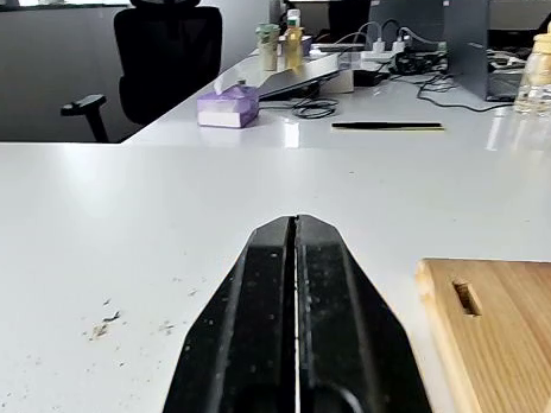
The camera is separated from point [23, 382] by ten inches.
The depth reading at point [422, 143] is twenty-five inches.
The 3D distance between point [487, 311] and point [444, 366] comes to two inches.
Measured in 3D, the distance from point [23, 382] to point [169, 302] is four inches.
